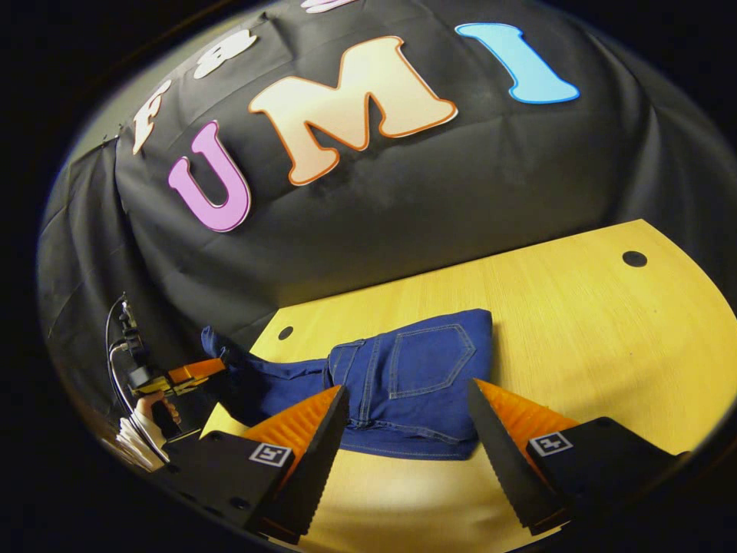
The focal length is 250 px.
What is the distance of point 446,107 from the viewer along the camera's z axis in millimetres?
336

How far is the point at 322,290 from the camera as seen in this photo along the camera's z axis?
0.687m

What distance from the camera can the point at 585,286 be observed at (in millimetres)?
302

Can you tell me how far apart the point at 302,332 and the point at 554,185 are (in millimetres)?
710

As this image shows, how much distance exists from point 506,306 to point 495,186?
264mm

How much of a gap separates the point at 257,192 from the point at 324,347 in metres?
0.439

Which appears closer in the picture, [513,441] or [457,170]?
[513,441]

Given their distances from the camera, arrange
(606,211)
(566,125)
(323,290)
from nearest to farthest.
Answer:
(566,125), (606,211), (323,290)

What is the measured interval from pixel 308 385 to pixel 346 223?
15.16 inches

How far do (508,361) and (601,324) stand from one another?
163mm

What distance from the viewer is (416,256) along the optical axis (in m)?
0.556

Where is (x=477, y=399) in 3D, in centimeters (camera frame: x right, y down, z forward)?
(6.3, 8.4, 12.0)

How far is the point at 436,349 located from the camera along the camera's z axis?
0.305 metres

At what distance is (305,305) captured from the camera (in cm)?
74.1

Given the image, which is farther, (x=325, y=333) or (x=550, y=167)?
(x=325, y=333)

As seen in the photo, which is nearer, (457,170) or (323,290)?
(457,170)

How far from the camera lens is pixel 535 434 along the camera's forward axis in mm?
65

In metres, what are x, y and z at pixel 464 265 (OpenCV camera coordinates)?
(0.217, -0.030, 0.533)

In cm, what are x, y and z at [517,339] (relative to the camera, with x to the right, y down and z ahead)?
(21.9, 10.6, 30.6)

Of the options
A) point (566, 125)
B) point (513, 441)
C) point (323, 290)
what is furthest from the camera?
point (323, 290)

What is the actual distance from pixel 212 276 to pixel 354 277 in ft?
1.690

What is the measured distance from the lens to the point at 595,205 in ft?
1.141

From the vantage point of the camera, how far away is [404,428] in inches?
9.49
